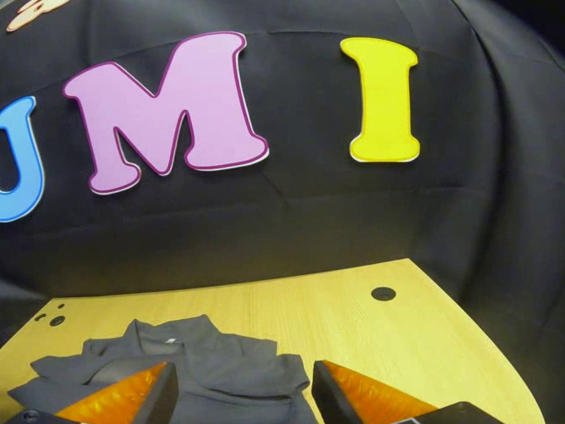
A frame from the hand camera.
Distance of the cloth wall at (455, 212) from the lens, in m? About 0.610 metres.
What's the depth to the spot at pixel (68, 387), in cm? About 27.2 centimetres.
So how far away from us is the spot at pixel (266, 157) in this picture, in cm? About 49.4 centimetres.
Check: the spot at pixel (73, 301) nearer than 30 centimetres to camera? No.
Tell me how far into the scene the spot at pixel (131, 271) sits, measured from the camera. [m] About 0.576 metres.
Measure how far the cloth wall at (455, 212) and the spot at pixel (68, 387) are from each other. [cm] About 96.9 centimetres.
